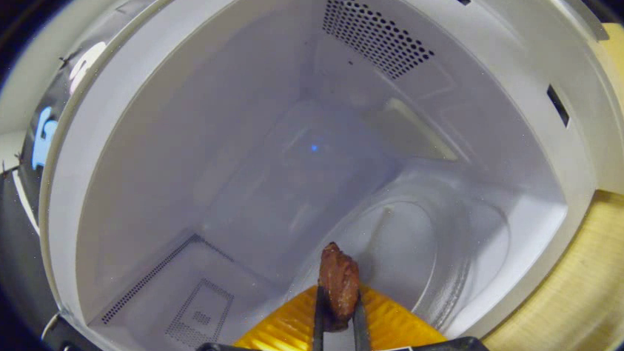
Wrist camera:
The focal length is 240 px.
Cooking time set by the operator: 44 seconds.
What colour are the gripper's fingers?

The gripper's fingers are orange-yellow.

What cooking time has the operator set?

44 seconds.

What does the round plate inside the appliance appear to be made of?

The round plate appears to be made of clear glass.

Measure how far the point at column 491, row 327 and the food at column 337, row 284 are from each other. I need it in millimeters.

About 107 mm.

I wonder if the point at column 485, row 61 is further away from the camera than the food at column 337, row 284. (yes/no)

no

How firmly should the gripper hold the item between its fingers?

Gently, without crushing it.

